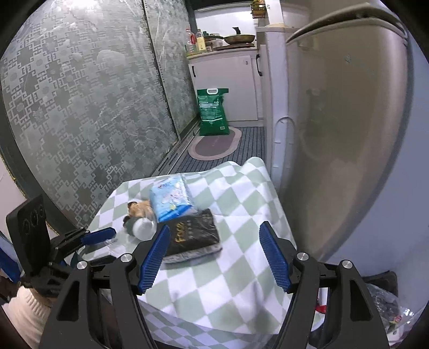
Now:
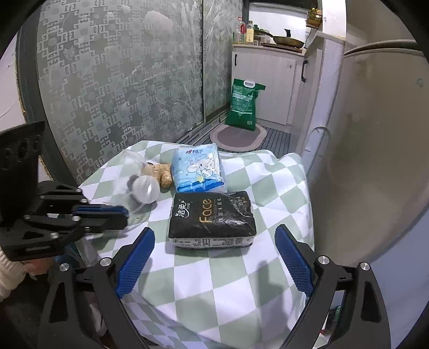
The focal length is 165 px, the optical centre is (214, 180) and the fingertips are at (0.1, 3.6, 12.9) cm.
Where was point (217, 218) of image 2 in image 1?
[188, 236]
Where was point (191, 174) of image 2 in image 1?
[165, 204]
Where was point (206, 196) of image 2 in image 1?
[178, 220]
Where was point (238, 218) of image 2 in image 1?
[204, 232]
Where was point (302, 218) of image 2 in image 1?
[261, 218]
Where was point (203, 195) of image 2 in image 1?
[176, 220]
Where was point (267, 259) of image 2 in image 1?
[235, 258]
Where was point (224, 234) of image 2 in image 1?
[196, 247]
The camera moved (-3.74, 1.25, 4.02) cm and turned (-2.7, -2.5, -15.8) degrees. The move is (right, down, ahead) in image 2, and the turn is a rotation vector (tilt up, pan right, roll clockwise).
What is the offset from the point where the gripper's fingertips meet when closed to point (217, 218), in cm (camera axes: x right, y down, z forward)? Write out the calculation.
Match in image 1: (188, 236)
Lens distortion: too large to triangulate
Estimated depth ≈ 13.3 cm
Right of the camera = (x − centre x) × depth / focal length = (217 − 214) × 13.3 / 165 = 0.2 cm
Down from the camera = (y − centre y) × depth / focal length = (218 − 180) × 13.3 / 165 = 3.1 cm
Offset = (right, down, depth) − fingertips = (0.2, 3.1, 13.3) − (0.1, 3.6, 12.9) = (0.1, -0.5, 0.4) cm
Between the fingers? maybe
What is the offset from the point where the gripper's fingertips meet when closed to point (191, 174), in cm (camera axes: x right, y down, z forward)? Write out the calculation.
Match in image 1: (165, 204)
Lens distortion: too large to triangulate
Estimated depth ≈ 18.2 cm
Right of the camera ≈ -2.6 cm
Down from the camera ≈ -0.8 cm
Offset = (right, down, depth) − fingertips = (-2.6, -0.8, 18.2) − (0.1, 3.6, 12.9) = (-2.7, -4.4, 5.3) cm
Between the fingers? no
